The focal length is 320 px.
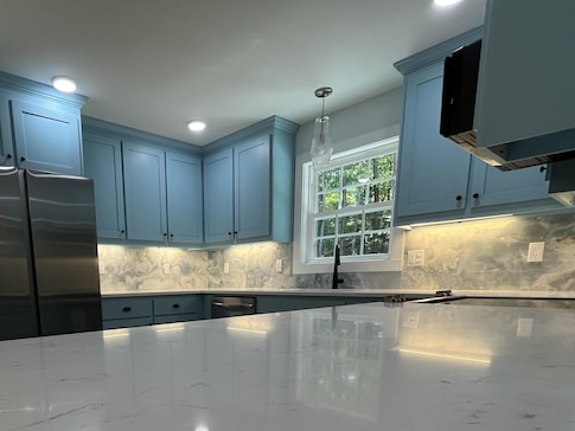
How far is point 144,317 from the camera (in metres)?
2.71

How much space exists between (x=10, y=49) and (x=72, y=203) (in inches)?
40.5

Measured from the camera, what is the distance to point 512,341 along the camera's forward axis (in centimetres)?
58

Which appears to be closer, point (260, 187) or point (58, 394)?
point (58, 394)

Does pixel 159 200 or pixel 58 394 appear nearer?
pixel 58 394

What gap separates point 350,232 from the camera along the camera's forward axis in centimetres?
291

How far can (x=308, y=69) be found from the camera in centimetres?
222

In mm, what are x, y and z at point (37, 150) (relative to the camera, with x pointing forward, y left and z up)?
(2197, 1878, 485)

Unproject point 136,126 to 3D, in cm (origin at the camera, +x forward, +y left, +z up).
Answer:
(300, 150, 89)

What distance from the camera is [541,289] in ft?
6.42

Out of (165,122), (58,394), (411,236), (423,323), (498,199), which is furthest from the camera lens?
(165,122)

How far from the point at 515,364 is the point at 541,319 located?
0.57 meters

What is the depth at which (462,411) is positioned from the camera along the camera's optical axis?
0.29 metres

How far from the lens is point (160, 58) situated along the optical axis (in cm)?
200

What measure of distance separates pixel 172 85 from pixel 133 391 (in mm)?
2442

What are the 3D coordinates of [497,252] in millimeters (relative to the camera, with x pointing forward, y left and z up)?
(2114, -1301, -234)

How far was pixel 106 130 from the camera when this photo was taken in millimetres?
2902

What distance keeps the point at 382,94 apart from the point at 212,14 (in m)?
1.50

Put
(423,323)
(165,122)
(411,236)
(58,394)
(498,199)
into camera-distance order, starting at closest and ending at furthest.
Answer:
1. (58,394)
2. (423,323)
3. (498,199)
4. (411,236)
5. (165,122)

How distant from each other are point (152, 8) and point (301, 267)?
7.55ft

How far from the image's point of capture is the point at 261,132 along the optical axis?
309 cm

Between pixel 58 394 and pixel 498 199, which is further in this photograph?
pixel 498 199

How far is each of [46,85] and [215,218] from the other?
6.26ft
